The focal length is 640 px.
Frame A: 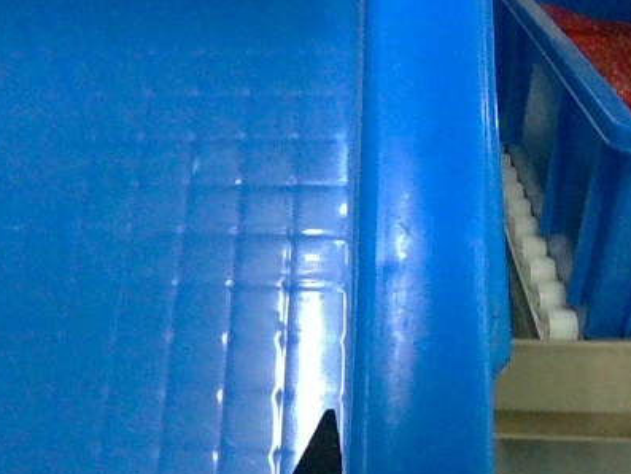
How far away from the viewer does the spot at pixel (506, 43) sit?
67.1cm
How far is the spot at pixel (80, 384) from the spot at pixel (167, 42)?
15.3cm
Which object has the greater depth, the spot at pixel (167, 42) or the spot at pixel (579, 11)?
the spot at pixel (579, 11)
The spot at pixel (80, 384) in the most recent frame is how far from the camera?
23.3cm
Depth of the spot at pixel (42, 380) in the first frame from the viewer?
23.5cm
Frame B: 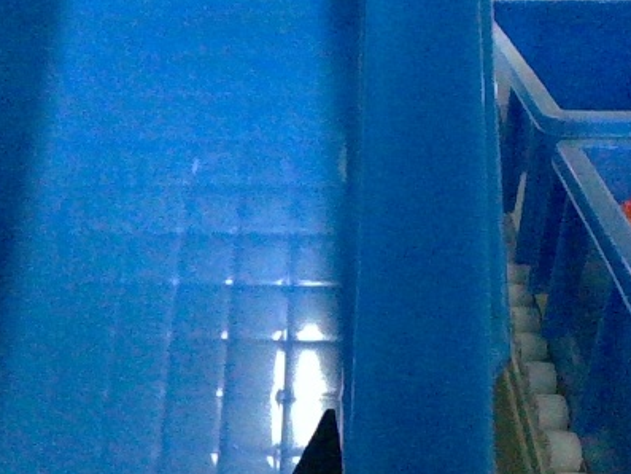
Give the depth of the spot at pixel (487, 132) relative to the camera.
8.2cm
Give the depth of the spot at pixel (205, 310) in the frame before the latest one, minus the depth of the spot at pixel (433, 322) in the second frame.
16.9cm
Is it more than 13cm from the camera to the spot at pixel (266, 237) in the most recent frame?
yes
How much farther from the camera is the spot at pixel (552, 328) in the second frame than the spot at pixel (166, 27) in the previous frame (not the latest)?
18.7cm
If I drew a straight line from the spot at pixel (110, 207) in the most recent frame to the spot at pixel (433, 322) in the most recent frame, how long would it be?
21.4cm
